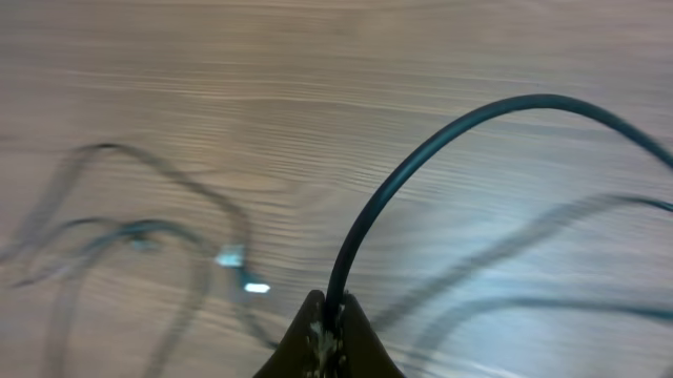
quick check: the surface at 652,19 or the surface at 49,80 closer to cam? The nearer one is the surface at 652,19.
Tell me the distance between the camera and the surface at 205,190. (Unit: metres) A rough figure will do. About 0.35 metres from the camera.
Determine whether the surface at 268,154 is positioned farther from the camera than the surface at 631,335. yes
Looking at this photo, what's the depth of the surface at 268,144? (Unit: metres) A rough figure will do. Somewhere near 0.35 metres.
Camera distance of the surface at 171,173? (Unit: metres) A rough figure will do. Somewhere near 0.37 metres.
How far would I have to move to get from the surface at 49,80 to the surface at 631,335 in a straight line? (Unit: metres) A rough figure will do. The distance is about 0.67 metres.
